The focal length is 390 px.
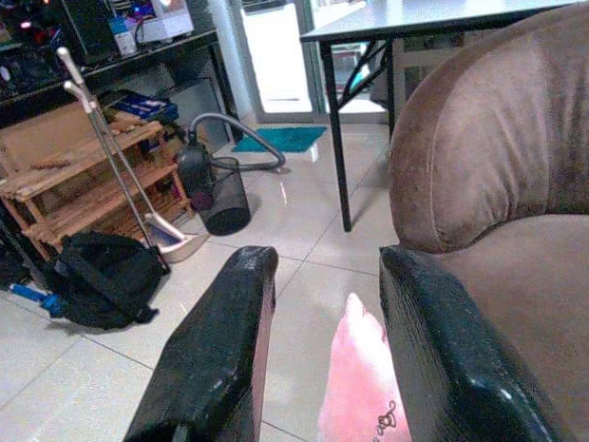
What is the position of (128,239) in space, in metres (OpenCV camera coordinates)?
(-0.552, 0.061, 1.286)

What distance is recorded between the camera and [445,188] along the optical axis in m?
0.647

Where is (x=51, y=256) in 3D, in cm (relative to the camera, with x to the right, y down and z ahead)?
(-87.0, 12.6, 138.1)

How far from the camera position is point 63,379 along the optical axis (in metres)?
1.105

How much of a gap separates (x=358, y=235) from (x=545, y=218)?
702 millimetres

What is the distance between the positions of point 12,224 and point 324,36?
1.250 metres

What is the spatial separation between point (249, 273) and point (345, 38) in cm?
107.0

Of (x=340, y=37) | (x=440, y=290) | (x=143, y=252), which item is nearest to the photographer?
(x=440, y=290)

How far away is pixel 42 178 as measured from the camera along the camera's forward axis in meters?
1.256

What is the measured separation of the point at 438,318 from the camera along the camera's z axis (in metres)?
0.066

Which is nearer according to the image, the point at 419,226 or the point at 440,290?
the point at 440,290

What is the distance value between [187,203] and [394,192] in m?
1.179

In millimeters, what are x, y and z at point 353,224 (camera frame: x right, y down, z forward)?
(223, 15, 1444)

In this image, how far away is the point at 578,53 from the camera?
26.22 inches

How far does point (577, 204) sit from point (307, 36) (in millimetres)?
767

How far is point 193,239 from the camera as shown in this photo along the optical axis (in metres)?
1.470

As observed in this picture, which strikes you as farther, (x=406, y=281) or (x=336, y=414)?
(x=336, y=414)

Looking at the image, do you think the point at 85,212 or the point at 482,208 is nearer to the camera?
the point at 482,208

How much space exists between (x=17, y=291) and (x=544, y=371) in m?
1.347

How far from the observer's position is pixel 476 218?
69.6 centimetres

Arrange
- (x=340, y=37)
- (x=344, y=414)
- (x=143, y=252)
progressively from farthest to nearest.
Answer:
1. (x=143, y=252)
2. (x=340, y=37)
3. (x=344, y=414)

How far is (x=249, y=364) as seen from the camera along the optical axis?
0.197 ft

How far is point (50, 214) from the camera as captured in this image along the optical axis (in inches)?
55.91
